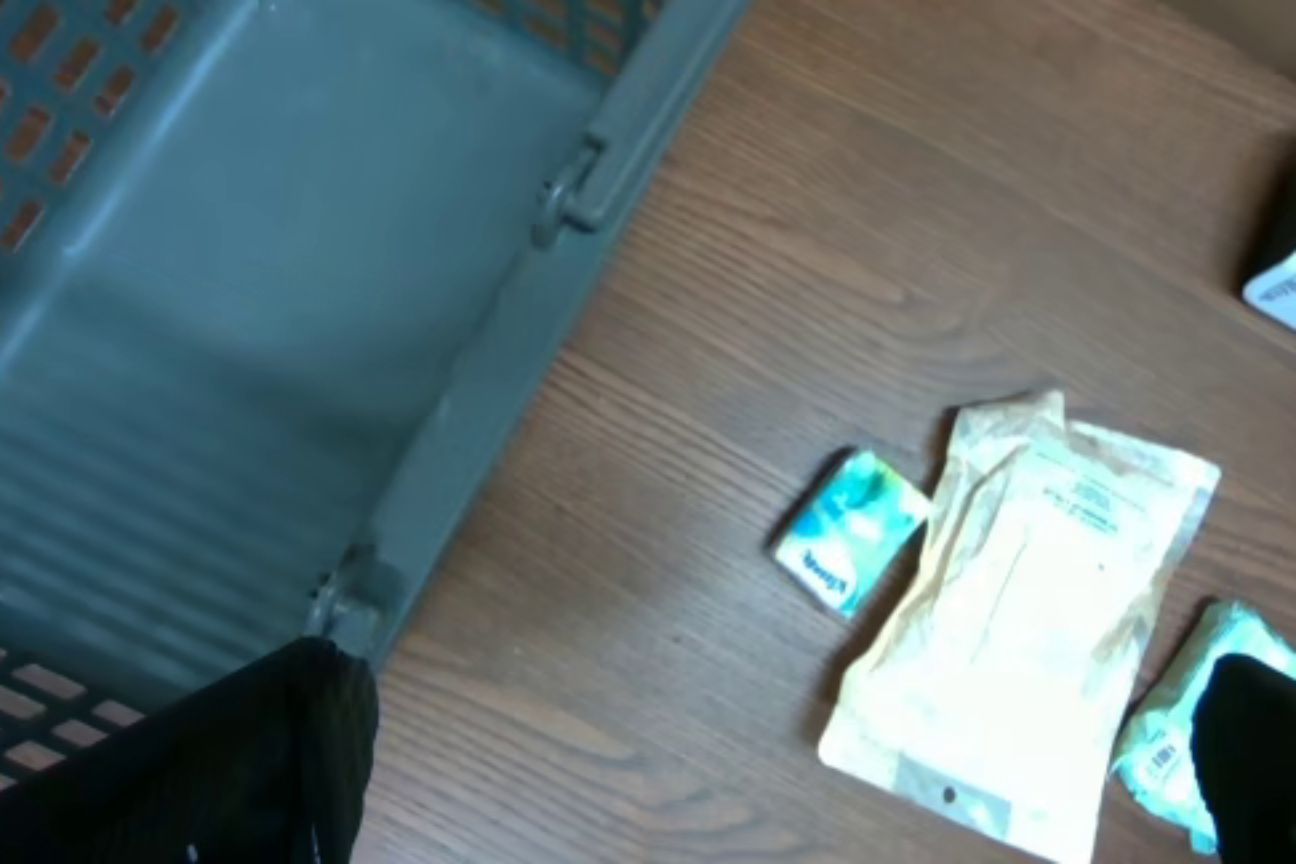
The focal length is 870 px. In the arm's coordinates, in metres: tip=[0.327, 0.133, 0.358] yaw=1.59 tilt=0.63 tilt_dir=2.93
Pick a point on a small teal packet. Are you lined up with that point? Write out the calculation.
Small teal packet: at (857, 521)
Where the gripper would land if it went straight down: (653, 555)
Offset right in the picture: about 0.100 m
Offset up in the picture: about 0.018 m
Picture right, in the arm's axes = (cos(yaw), sin(yaw)) = (cos(1.59), sin(1.59)) = (-0.019, 1.000)
Picture up, in the arm's axes = (-sin(yaw), cos(yaw)) = (-1.000, -0.019)
Move = offset right * picture right + offset up * picture up = 0.100 * (-0.019, 1.000) + 0.018 * (-1.000, -0.019) = (-0.020, 0.100) m
Target = tip + move = (0.327, 0.133) + (-0.020, 0.100) = (0.307, 0.233) m
Length of the move = sqrt((-0.020)^2 + 0.100^2) = 0.102 m
Lined up (within 0.02 m)? 0.102 >= 0.02, so no
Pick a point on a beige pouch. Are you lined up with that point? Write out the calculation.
Beige pouch: at (988, 689)
Where the gripper would land if it went straight down: (653, 555)
Offset right in the picture: about 0.168 m
Offset up in the picture: about -0.065 m
Picture right, in the arm's axes = (cos(yaw), sin(yaw)) = (cos(1.59), sin(1.59)) = (-0.019, 1.000)
Picture up, in the arm's axes = (-sin(yaw), cos(yaw)) = (-1.000, -0.019)
Move = offset right * picture right + offset up * picture up = 0.168 * (-0.019, 1.000) + (-0.065) * (-1.000, -0.019) = (0.062, 0.169) m
Target = tip + move = (0.327, 0.133) + (0.062, 0.169) = (0.389, 0.302) m
Length of the move = sqrt(0.062^2 + 0.169^2) = 0.180 m
Lined up (within 0.02 m)? 0.180 >= 0.02, so no
